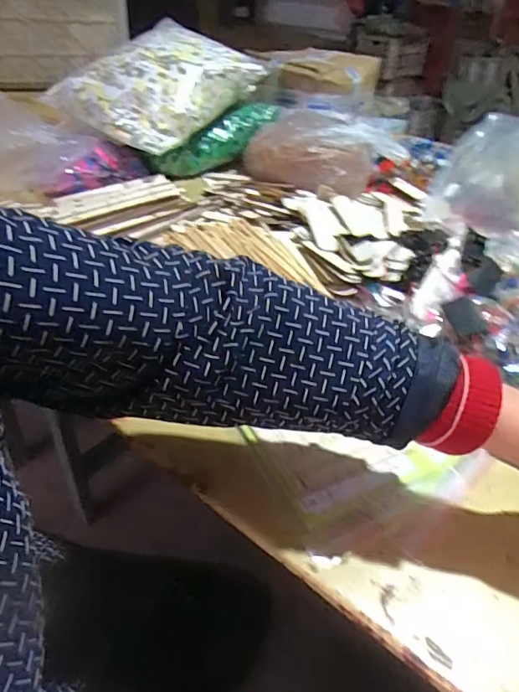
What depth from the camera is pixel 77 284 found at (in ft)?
0.823

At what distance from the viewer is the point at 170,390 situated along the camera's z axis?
0.302 m

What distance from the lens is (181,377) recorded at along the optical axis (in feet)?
0.980

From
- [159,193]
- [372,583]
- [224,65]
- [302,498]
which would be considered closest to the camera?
[372,583]

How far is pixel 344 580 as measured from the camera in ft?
1.170

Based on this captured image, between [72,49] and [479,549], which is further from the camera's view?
[72,49]

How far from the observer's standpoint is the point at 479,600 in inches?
13.92

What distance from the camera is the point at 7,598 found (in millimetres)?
223

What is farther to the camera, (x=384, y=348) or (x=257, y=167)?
(x=257, y=167)

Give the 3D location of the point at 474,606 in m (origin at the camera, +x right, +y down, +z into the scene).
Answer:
(0.156, 0.189, 0.350)

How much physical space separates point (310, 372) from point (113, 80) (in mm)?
782

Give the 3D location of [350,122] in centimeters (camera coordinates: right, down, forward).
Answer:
(17.8, -43.8, 94.8)

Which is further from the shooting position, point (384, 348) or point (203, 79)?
point (203, 79)

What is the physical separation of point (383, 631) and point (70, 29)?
1682 millimetres

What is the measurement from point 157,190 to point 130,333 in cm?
60.3

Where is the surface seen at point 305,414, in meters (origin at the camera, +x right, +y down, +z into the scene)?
(0.031, 0.045, 0.321)

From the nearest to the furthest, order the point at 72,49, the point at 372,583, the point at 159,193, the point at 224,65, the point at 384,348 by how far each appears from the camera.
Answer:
the point at 384,348 < the point at 372,583 < the point at 159,193 < the point at 224,65 < the point at 72,49

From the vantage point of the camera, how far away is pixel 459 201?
87.9 cm

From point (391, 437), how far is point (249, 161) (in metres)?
0.773

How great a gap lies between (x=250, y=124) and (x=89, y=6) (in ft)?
2.553

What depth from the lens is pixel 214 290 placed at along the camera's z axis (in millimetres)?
308

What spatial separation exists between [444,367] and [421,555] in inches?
6.20

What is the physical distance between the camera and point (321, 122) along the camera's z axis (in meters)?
0.922
